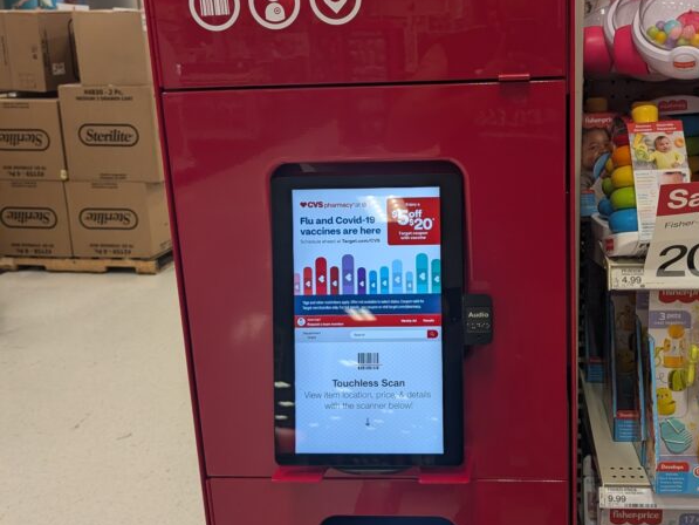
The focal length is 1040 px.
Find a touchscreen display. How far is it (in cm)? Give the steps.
Location: (368, 320)
Endpoints: (365, 188), (368, 455)
Size in the image = √((368 − 365)² + (455 − 188)²) = 267 px
Real size ≈ 27.5 cm
Depth = focal length × real size ÷ size in the image = 1040 × 27.5 ÷ 267 = 107.1 cm
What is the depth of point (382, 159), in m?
1.060
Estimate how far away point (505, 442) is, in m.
1.110
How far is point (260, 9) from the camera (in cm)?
102.8
